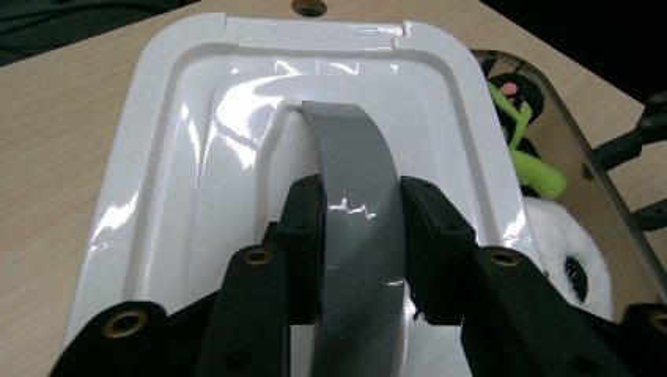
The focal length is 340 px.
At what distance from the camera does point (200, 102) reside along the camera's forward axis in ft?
0.51

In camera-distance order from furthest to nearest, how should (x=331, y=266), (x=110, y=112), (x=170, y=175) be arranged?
(x=110, y=112)
(x=170, y=175)
(x=331, y=266)

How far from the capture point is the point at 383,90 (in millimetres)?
166

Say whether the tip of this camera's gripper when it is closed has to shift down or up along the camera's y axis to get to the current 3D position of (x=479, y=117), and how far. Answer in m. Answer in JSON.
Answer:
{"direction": "up", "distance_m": 0.039}

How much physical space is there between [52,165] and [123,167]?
247mm

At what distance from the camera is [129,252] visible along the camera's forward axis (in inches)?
3.99

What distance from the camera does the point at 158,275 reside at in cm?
11.3

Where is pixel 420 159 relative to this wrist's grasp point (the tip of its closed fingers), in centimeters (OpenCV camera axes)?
(2.8, -1.9, 3.5)

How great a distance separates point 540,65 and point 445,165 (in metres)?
0.44

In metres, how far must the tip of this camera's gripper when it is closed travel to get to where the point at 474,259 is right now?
0.05

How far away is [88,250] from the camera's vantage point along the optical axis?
99mm

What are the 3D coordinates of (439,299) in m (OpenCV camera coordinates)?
(0.025, 0.026, 0.078)

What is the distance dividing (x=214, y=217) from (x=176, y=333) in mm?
72

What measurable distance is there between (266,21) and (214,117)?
0.199 feet

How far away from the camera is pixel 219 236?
129mm

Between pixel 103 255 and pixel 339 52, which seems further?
pixel 339 52

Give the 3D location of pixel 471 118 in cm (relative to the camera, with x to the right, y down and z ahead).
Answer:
(6.3, -3.1, 15.4)

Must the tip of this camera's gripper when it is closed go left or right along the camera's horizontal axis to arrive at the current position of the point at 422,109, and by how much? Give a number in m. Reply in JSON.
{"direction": "right", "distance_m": 0.033}

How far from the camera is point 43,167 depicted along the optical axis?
29.4 cm

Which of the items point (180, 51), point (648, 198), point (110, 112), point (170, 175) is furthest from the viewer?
point (648, 198)

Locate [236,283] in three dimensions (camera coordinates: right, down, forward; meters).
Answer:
(-0.018, 0.018, 0.063)

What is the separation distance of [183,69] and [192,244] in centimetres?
8.7

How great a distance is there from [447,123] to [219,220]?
0.364 feet

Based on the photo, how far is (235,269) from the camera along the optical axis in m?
0.07

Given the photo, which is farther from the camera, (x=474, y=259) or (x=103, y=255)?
(x=103, y=255)

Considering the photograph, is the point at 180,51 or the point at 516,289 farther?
the point at 180,51

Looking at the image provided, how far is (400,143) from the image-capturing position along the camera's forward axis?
6.00 inches
